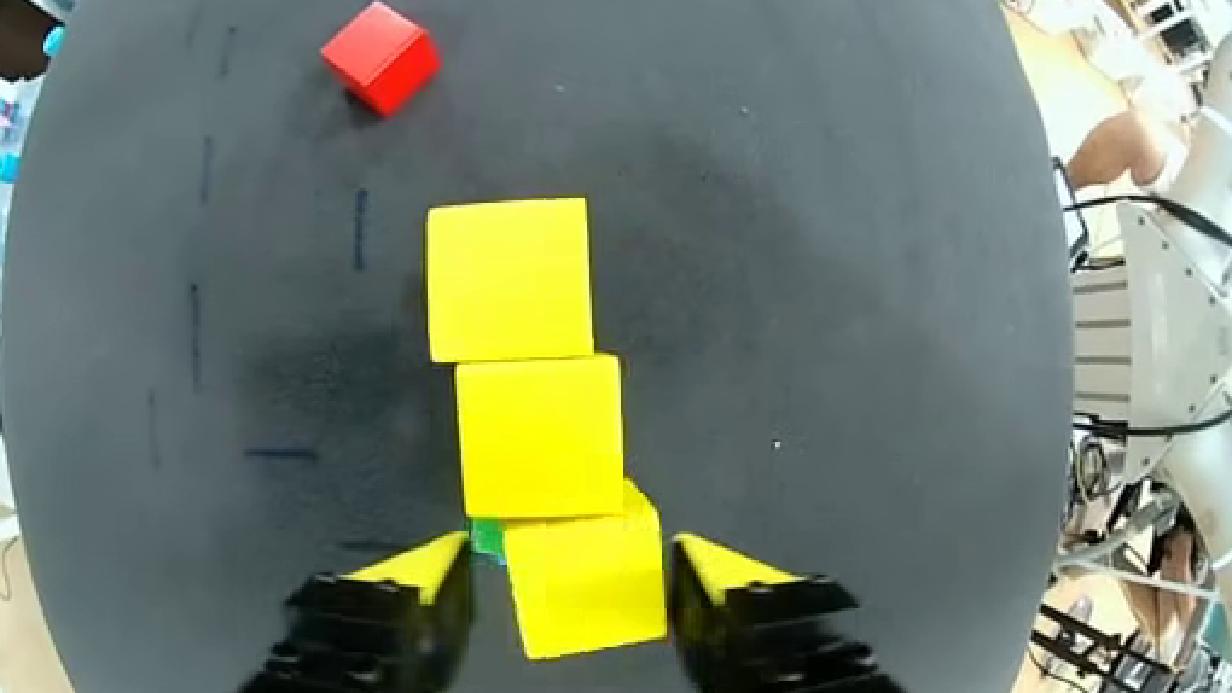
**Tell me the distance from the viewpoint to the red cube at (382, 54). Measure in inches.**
6.0 inches

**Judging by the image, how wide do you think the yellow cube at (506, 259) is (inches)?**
1.2 inches

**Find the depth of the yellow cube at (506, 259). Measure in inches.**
3.7 inches

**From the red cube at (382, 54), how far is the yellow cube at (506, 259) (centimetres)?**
12.1 centimetres

